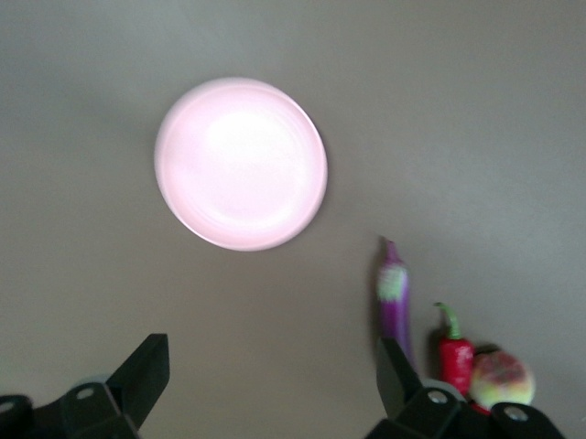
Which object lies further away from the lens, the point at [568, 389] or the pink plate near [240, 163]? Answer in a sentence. Ranking the point at [568, 389] and the pink plate near [240, 163] by depth, the farther comes out as the point at [568, 389].
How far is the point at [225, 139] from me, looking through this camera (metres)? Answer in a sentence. The point at [225, 139] has a depth from the camera of 0.424 metres.
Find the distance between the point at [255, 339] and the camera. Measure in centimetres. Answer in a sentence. The point at [255, 339] appears at a camera distance of 50.4 centimetres.
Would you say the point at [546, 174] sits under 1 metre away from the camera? Yes
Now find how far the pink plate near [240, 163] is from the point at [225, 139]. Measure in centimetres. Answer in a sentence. The distance separating the point at [225, 139] and the pink plate near [240, 163] is roughly 3.3 centimetres.
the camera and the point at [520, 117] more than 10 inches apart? Yes
